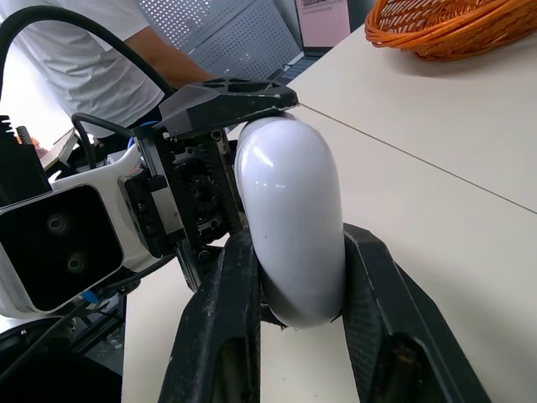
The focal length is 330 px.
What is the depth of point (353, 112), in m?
0.47
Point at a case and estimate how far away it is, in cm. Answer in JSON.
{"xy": [293, 211], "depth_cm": 6.8}
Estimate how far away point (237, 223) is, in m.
0.16
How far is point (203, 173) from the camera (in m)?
0.15
